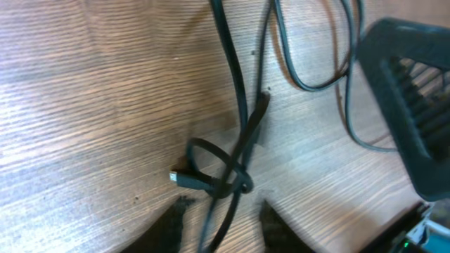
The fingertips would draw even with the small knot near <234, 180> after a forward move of 11 centimeters.
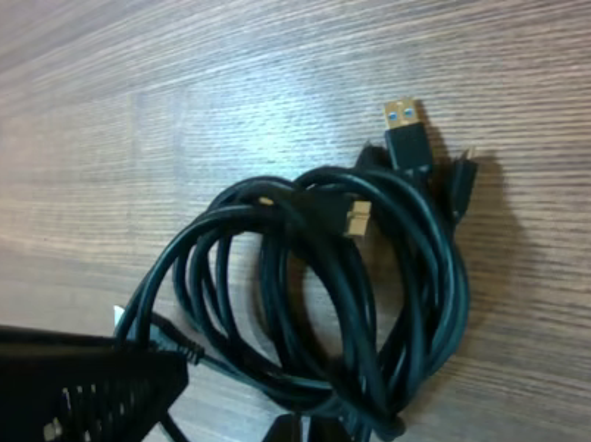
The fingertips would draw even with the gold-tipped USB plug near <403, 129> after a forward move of 11 centimeters.
